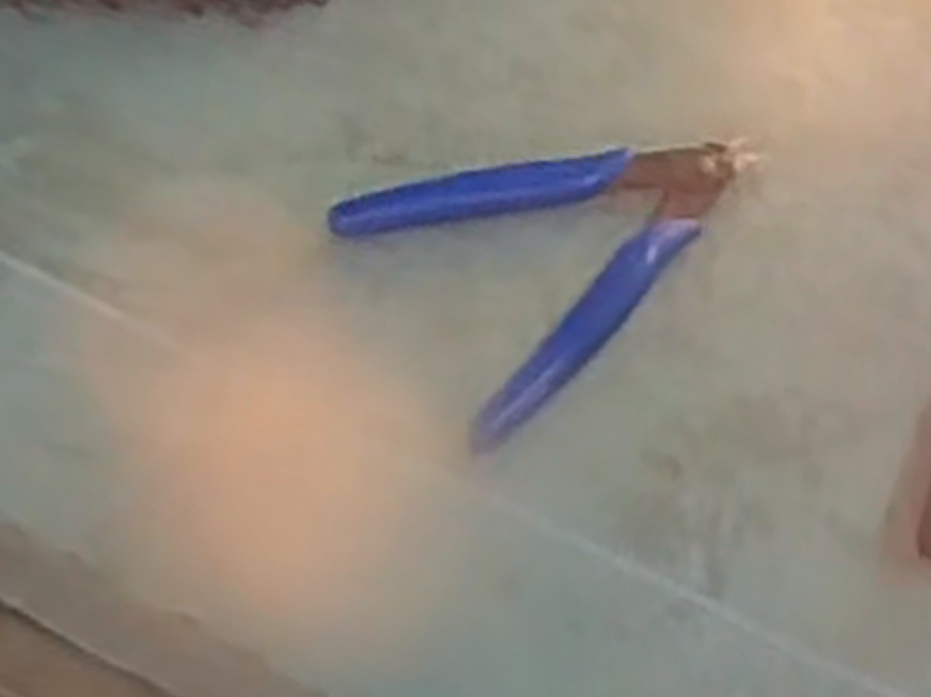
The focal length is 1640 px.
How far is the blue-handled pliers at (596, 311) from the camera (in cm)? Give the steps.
Edge pixels: (328, 230), (746, 163)
Physical span parallel to the image plane ~ 12.1 cm
Span in the image = sqrt((746 - 328)**2 + (230 - 163)**2) = 423 px
Distance = focal length * physical span / span in the image = 1640 * 12.1 / 423 = 46.9 cm
